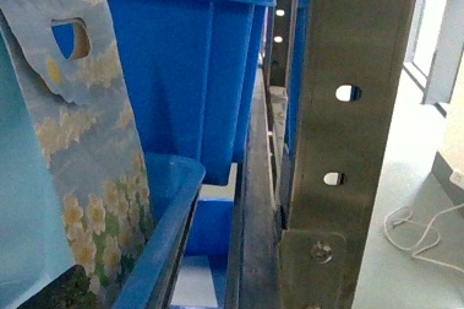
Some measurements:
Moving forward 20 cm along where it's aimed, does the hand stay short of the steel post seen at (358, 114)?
no
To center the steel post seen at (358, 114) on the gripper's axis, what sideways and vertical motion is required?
right 4.2 cm, then down 2.6 cm
